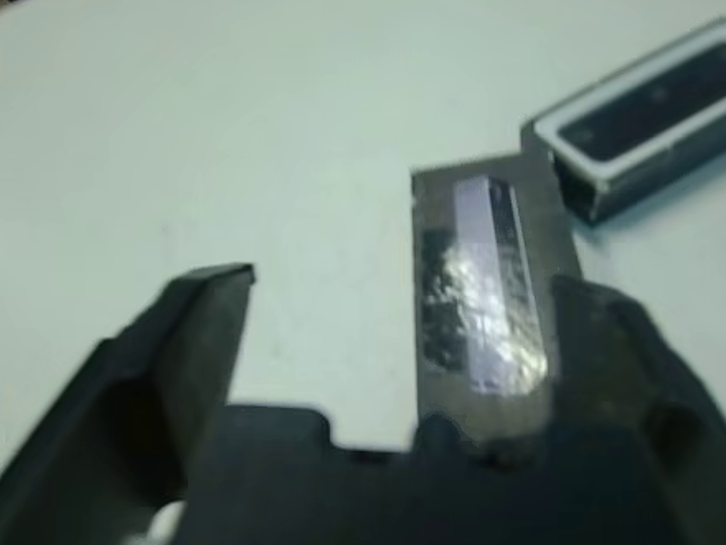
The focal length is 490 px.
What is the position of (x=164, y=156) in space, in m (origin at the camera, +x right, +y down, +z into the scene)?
(-0.124, -0.072, 0.326)

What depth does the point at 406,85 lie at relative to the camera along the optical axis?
0.304 m

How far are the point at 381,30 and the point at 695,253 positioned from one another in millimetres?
251

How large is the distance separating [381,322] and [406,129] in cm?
12.5

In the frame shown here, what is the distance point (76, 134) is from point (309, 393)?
28.9cm

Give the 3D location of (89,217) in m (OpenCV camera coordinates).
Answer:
(-0.163, -0.032, 0.309)

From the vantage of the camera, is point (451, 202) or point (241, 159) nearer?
point (451, 202)

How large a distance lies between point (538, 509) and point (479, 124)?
0.249 m

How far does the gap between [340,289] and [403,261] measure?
0.031 m

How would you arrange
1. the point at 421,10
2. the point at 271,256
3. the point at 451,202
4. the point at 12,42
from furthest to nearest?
the point at 12,42 > the point at 421,10 > the point at 271,256 > the point at 451,202

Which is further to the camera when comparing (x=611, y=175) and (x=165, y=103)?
(x=165, y=103)

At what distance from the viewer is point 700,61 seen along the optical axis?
0.208 m

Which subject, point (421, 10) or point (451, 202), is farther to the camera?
point (421, 10)

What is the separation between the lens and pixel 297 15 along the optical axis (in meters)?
0.385

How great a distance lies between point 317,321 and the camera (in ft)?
0.709

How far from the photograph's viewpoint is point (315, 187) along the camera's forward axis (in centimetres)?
27.0

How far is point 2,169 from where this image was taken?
0.370 metres

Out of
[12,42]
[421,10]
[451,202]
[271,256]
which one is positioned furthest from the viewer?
[12,42]

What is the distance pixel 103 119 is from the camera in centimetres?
37.3

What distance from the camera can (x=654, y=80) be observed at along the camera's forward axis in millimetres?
209

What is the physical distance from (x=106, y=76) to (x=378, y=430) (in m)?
0.371

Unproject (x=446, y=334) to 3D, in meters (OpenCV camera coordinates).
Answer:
(0.025, 0.019, 0.144)

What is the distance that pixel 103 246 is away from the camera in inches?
11.40
